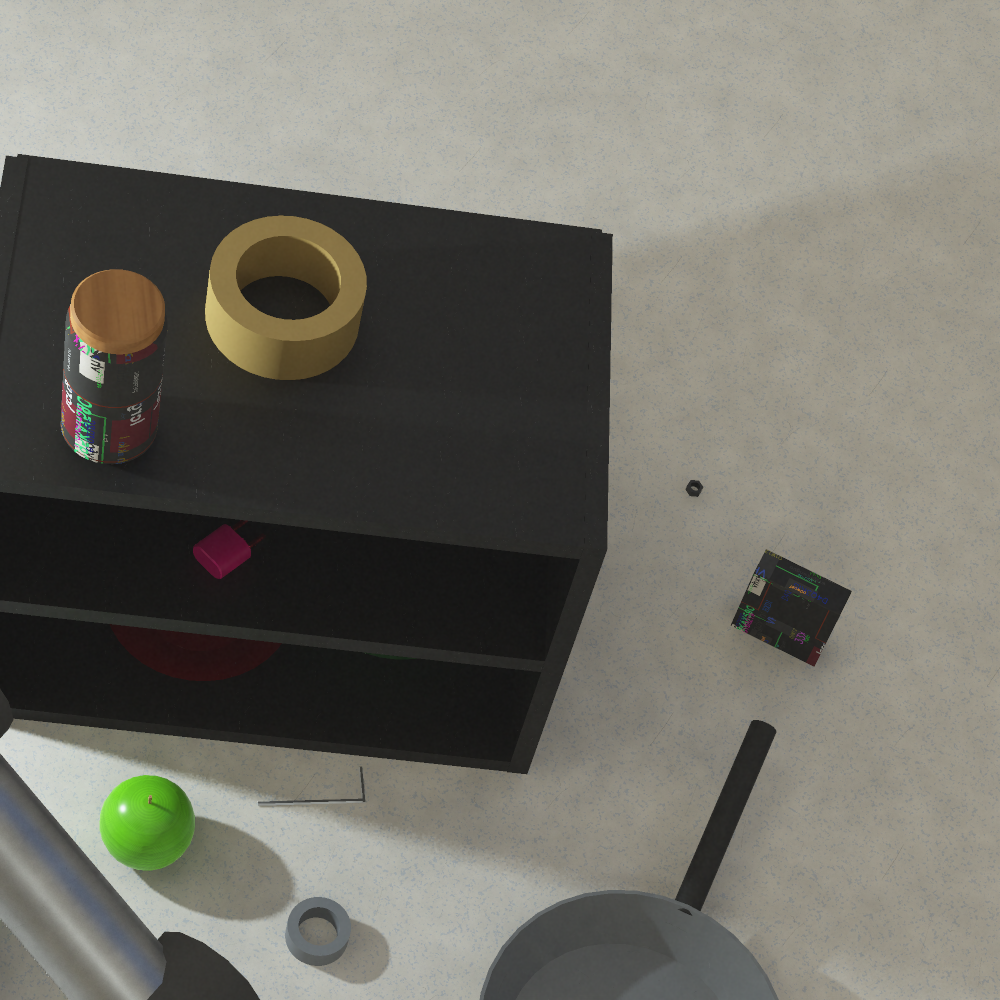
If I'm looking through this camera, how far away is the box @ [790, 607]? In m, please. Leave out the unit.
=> 2.34
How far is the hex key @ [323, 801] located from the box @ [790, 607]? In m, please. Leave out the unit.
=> 0.42
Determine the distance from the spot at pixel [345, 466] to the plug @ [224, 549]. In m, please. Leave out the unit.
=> 0.16
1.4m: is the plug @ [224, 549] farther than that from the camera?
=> Yes
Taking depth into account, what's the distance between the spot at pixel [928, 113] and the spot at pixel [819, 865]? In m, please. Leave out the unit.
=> 0.84
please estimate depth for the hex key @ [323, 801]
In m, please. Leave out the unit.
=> 2.24
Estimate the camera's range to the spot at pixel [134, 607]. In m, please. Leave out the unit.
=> 2.11
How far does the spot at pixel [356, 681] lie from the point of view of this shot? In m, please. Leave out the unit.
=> 2.29
